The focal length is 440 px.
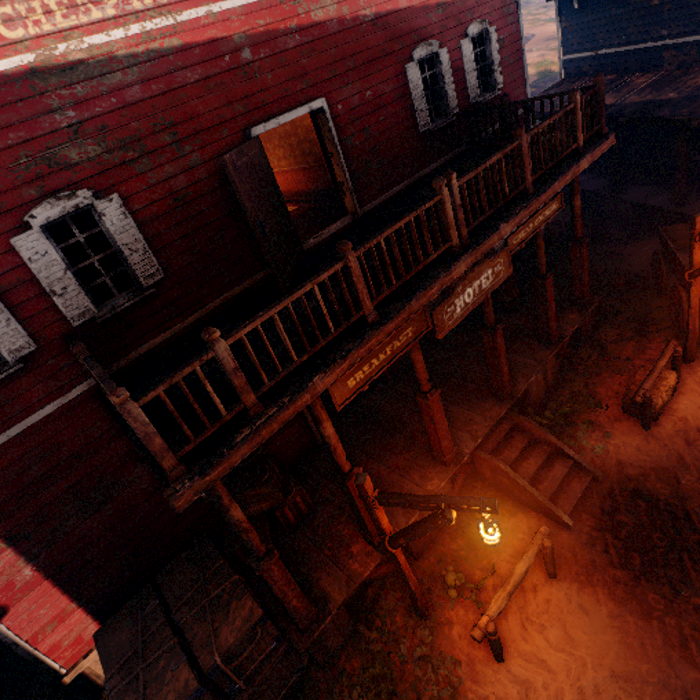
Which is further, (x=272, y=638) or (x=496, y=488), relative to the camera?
(x=496, y=488)

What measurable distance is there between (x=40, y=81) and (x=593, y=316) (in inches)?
469

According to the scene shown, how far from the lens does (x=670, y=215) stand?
1347cm

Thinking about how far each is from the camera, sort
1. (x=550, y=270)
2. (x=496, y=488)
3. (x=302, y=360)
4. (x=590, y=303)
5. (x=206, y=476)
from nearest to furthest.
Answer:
(x=206, y=476)
(x=302, y=360)
(x=496, y=488)
(x=590, y=303)
(x=550, y=270)

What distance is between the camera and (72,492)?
6738 millimetres

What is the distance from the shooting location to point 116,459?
23.2 ft

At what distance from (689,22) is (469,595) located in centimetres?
1606

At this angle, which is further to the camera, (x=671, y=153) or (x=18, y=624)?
(x=671, y=153)

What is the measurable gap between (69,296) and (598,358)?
10971 mm

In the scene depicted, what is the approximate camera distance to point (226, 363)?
4444mm

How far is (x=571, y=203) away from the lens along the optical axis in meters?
9.72

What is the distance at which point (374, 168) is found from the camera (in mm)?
9153

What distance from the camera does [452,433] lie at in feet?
29.4

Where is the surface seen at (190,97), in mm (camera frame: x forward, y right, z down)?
(6466, -2443, -3884)

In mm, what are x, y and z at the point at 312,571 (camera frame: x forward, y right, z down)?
(7505, -644, 3651)

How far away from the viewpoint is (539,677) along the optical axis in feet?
20.9

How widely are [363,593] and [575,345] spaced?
25.6ft

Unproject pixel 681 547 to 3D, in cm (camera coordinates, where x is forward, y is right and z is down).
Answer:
(714, 505, 300)

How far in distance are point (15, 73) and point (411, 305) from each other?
5717mm

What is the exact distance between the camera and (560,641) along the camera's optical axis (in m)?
6.65

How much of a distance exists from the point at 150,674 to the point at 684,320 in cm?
1197

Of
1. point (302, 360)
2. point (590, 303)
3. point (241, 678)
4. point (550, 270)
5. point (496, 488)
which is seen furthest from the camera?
point (550, 270)

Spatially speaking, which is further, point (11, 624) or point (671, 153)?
point (671, 153)
